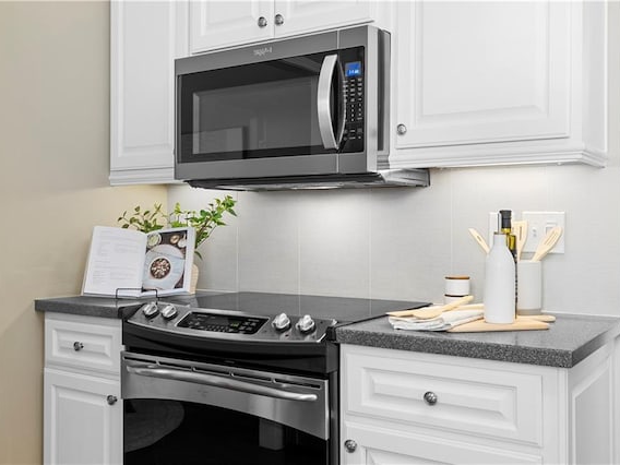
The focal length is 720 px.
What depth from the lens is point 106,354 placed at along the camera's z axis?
2249 mm

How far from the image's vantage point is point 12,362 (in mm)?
2339

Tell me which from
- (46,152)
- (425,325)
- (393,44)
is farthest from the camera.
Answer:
(46,152)

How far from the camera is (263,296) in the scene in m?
2.48

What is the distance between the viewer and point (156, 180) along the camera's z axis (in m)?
2.53

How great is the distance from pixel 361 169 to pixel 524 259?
574 millimetres

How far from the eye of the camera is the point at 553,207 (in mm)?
2082

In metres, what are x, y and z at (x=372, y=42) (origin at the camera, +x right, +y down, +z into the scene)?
(0.17, -0.53, 1.98)

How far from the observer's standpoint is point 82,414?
7.63 ft

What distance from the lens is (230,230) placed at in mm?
2708

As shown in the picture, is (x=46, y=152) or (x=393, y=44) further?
(x=46, y=152)

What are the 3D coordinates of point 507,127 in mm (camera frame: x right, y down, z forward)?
(505, -270, 1844)

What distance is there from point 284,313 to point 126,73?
1.18 m

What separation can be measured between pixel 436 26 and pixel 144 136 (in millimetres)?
1112

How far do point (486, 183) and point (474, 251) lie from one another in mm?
209

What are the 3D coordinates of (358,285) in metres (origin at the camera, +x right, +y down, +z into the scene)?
(0.16, 0.18, 2.42)

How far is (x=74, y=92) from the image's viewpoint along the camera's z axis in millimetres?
2544

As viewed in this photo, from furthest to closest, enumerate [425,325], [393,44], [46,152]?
[46,152], [393,44], [425,325]

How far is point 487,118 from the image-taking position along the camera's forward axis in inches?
74.0

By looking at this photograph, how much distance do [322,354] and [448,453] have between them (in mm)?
375

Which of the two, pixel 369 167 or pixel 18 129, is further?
pixel 18 129

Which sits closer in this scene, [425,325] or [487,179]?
[425,325]

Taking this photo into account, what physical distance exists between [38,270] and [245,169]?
821mm
